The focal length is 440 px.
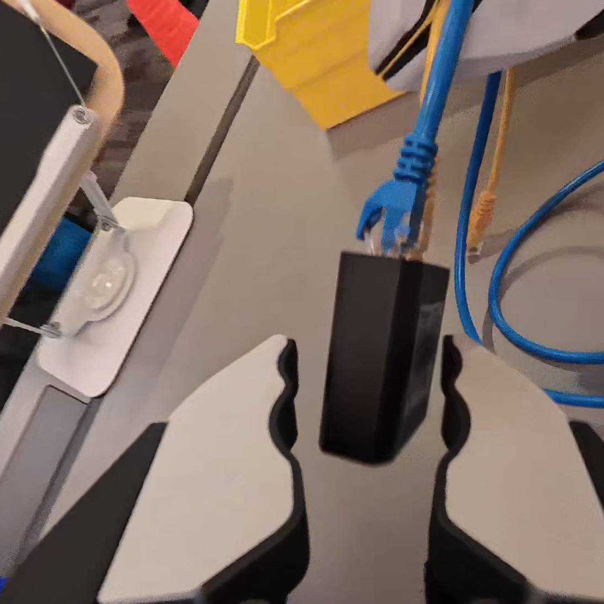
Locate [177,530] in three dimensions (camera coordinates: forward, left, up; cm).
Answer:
(6.9, 1.9, -3.6)

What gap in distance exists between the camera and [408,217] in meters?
0.111

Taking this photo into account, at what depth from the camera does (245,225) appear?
1.497ft

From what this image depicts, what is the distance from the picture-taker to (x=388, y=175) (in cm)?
37.3

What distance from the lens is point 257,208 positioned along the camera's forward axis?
45.8cm

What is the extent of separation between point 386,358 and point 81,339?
19.85 inches

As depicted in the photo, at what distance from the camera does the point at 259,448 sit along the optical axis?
0.276ft

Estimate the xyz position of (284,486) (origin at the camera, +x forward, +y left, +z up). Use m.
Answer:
(0.075, 0.003, -0.033)

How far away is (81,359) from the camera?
0.517 m

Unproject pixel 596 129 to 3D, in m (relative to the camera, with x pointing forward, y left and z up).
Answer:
(0.281, -0.193, 0.110)

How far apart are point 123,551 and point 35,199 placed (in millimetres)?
375

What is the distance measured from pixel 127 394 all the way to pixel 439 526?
433 mm

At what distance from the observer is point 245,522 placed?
69 millimetres

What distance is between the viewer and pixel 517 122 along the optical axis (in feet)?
1.052

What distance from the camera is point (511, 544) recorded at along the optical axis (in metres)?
0.058
